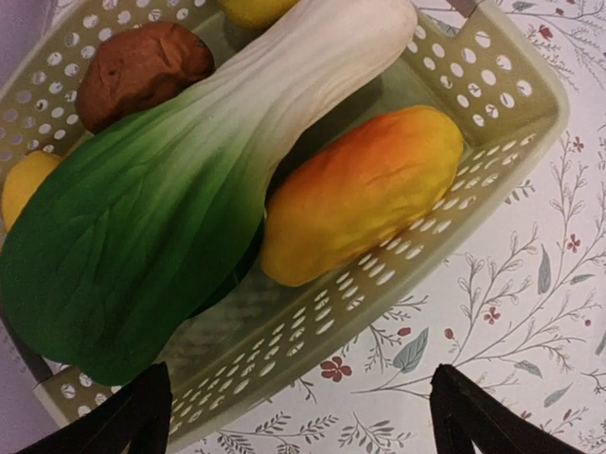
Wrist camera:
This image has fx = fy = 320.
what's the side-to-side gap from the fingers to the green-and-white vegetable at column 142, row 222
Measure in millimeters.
My estimate is 58 mm left.
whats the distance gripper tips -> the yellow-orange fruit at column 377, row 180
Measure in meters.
Approximately 0.084 m.
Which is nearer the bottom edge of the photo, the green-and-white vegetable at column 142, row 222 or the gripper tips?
The gripper tips are nearer the bottom of the photo than the green-and-white vegetable at column 142, row 222.
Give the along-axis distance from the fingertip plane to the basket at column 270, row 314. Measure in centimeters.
Looks like 8.3 cm.
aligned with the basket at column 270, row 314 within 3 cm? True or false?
False
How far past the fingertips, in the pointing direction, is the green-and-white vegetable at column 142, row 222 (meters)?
About 0.035 m along the axis.
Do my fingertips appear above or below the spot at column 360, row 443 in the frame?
In the frame, the fingertips are above the spot at column 360, row 443.
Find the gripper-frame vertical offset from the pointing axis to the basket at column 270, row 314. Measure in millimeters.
Move 43 mm down.
